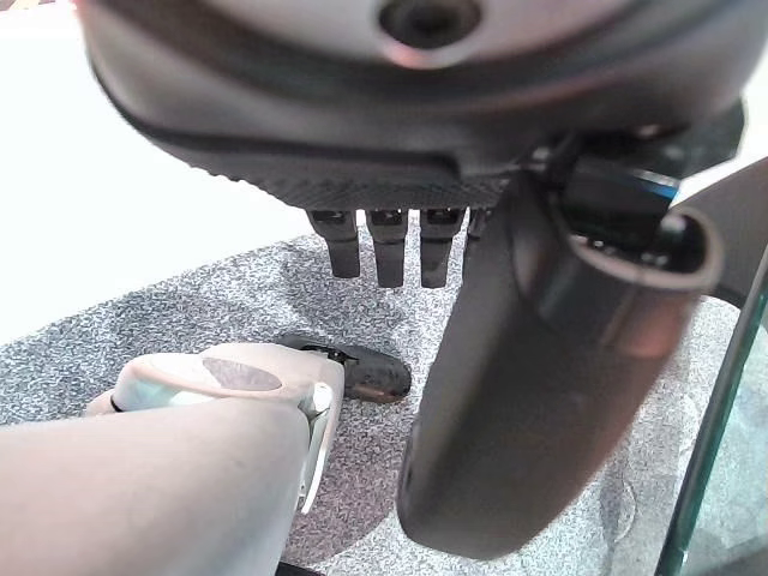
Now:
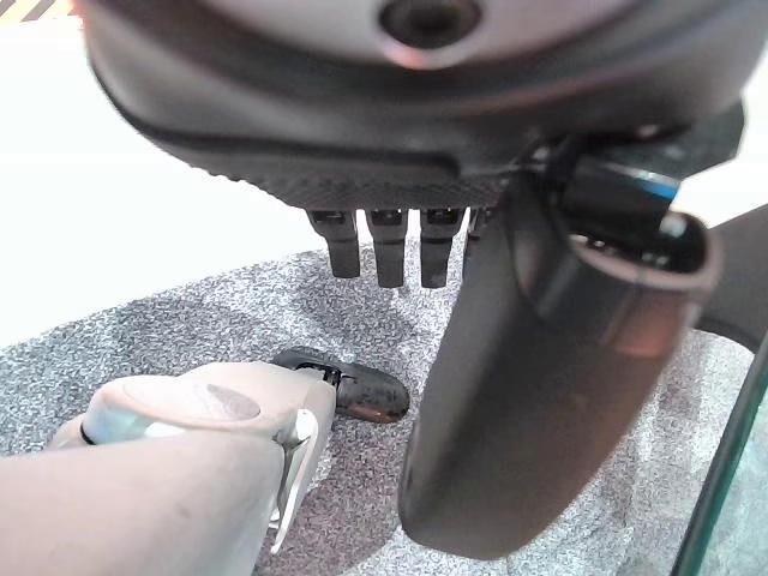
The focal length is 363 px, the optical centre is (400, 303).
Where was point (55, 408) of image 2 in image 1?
[58, 404]
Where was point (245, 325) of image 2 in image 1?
[244, 312]
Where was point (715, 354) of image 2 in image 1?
[702, 317]
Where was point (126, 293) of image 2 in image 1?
[121, 285]
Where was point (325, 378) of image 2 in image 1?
[331, 358]
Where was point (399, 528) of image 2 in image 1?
hidden
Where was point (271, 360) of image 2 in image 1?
[276, 342]
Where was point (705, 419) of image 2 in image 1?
[694, 380]
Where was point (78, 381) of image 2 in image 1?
[79, 375]
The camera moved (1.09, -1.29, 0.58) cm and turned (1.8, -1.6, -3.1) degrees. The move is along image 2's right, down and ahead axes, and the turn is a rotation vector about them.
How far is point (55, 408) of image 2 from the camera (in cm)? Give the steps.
Match in image 1: (58, 404)
Lens distortion: small
With the camera's turn undone = (58, 404) rotated by (-1.8, 1.6, 3.1) degrees = (69, 395)
Shift in x = 69 − 55 = 14 px
Pixels from centre = 69 − 400 = -331 px
Depth = (focal length × move right − pixels from centre × move ahead) ÷ shift = (363 × 1.09 − (-331) × 0.58) ÷ 14 = (395.67 − (-191.98)) ÷ 14 = 587.65 ÷ 14 = 42.0 cm
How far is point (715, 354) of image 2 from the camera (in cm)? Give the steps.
Match in image 1: (702, 317)
Lens distortion: small
With the camera's turn undone = (702, 317) rotated by (-1.8, 1.6, 3.1) degrees = (719, 346)
Shift in y = 346 − 354 = -8 px, too small to triangulate
Estimated depth ≈ 60.7 cm
